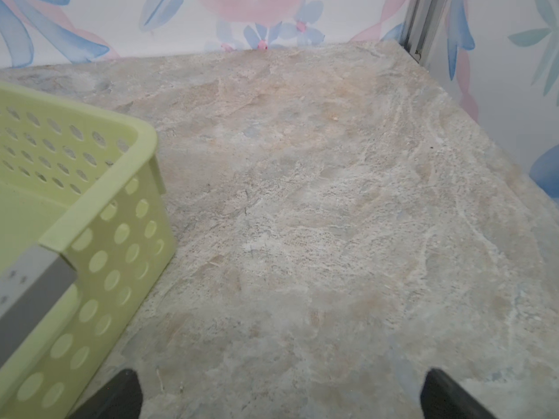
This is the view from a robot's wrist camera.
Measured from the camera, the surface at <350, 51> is 39.5 cm away.
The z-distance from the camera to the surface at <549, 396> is 14.7 cm.
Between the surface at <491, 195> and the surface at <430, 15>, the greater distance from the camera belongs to the surface at <430, 15>.
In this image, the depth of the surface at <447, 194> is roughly 23.4 cm.
